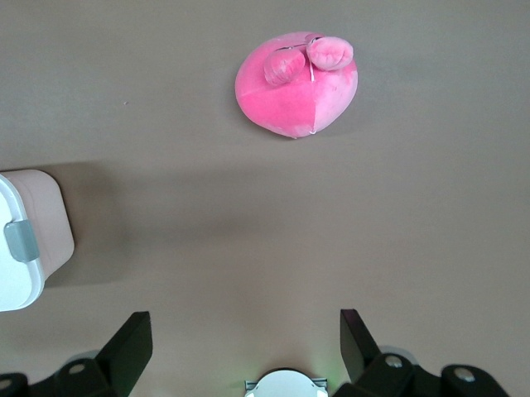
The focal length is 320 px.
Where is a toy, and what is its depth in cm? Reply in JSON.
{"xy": [297, 87], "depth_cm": 42.3}
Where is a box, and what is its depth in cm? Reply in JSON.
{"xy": [33, 241], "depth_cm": 49.8}
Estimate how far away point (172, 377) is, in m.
0.736
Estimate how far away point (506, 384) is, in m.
0.703
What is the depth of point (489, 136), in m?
0.567
